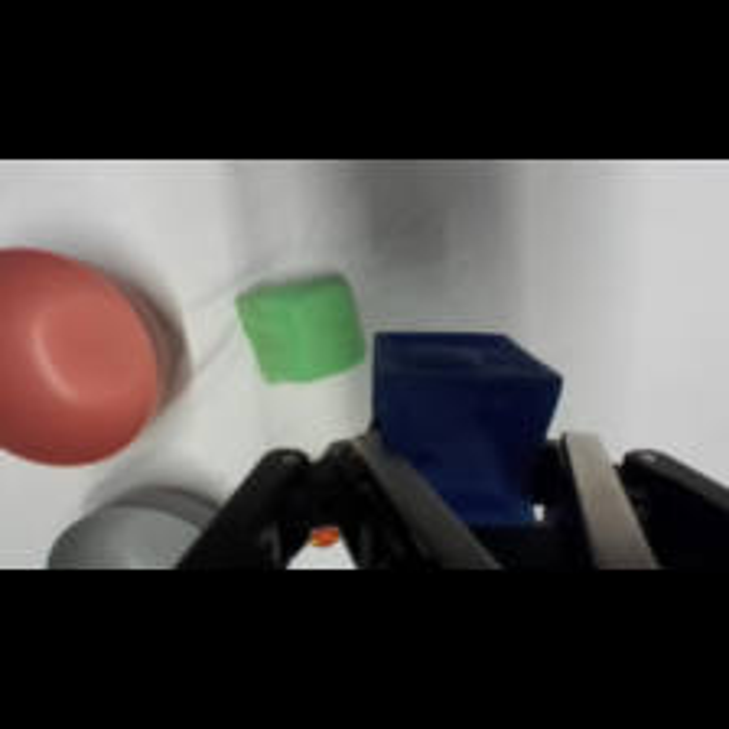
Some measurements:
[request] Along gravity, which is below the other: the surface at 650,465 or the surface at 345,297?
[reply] the surface at 345,297
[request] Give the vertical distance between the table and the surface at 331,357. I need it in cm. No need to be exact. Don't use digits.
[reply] three centimetres
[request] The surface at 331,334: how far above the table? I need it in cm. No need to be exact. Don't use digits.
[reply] three centimetres
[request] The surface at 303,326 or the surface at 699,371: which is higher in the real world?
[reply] the surface at 303,326
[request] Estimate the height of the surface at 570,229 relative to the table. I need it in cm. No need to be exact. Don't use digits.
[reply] zero centimetres
